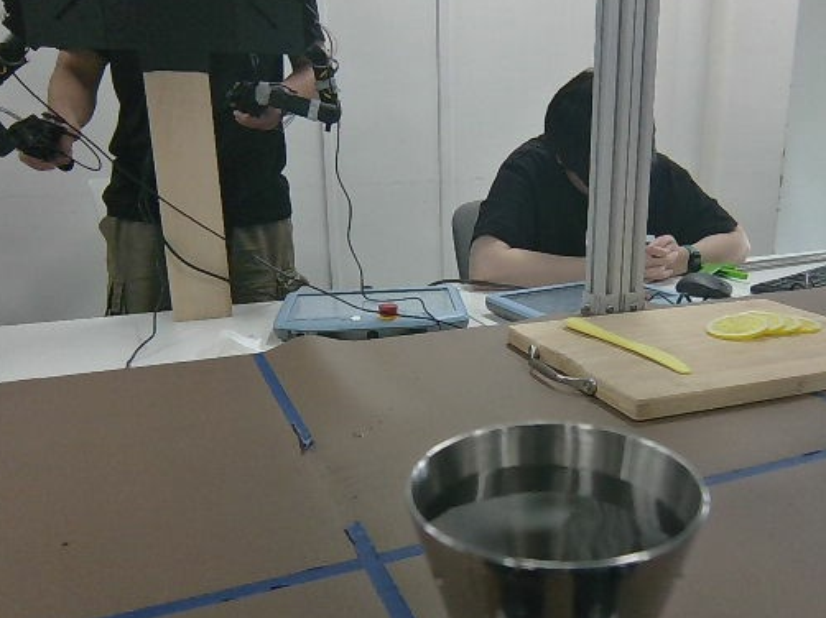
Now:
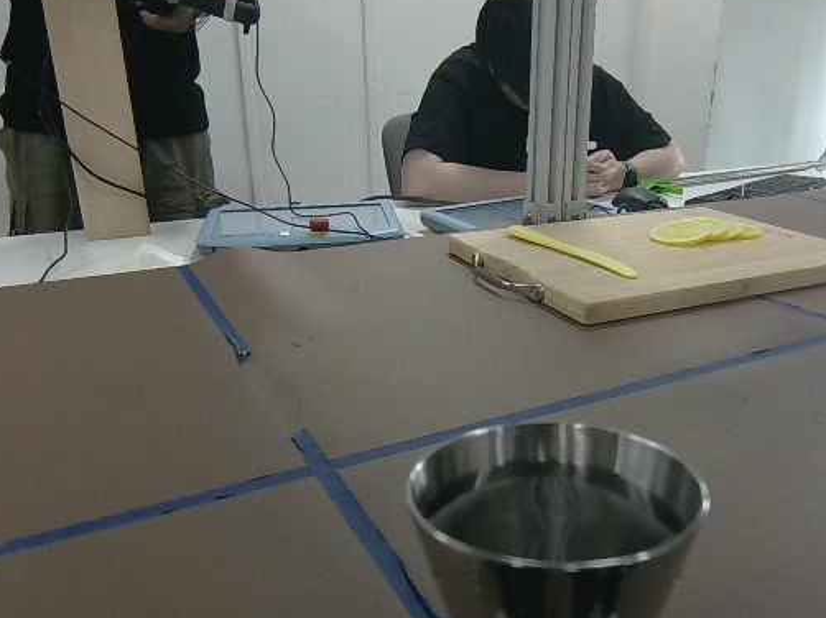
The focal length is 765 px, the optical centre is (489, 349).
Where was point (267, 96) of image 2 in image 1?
[345, 188]
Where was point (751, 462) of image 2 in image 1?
[793, 571]
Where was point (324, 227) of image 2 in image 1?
[393, 312]
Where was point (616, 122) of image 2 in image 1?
[681, 208]
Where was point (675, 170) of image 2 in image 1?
[741, 254]
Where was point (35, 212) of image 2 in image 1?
[130, 293]
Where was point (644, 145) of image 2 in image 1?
[709, 230]
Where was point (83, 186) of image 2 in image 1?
[173, 272]
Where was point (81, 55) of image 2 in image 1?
[178, 153]
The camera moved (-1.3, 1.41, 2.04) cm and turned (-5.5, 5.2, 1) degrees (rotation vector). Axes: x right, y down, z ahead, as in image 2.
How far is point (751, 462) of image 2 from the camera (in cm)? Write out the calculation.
Match in image 1: (793, 571)
Lens distortion: small
Without the rotation = (793, 571) rotated by (5.5, -5.2, -1) degrees = (712, 483)
Parallax in x = 712 - 751 = -39 px
Pixels from centre = 712 - 489 = 223 px
Depth = (focal length * move right - pixels from centre * move ahead) / parallax = (765 * (-1.3) - 223 * 2.04) / (-39) = (-994.5 - 454.92) / (-39) = -1449.42 / (-39) = 37.2 cm
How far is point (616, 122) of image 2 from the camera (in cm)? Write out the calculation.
Match in image 1: (681, 208)
Lens distortion: small
Without the rotation = (681, 208) rotated by (5.5, -5.2, -1) degrees = (609, 131)
Parallax in y = 131 - 122 = 9 px, too small to triangulate
Estimated depth ≈ 168.6 cm
